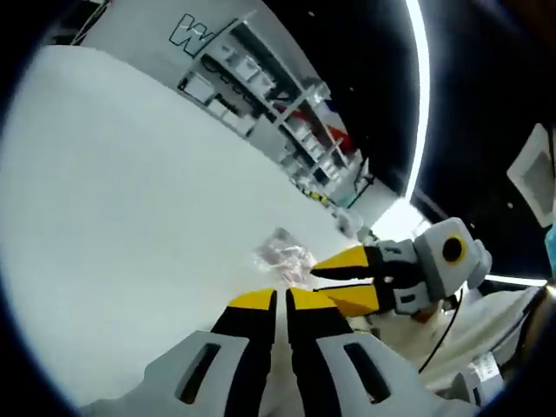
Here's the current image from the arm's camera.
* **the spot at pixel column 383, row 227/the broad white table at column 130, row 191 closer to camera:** The broad white table at column 130, row 191
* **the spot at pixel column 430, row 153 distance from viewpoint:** 2539 mm
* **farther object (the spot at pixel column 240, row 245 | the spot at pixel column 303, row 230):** The spot at pixel column 303, row 230
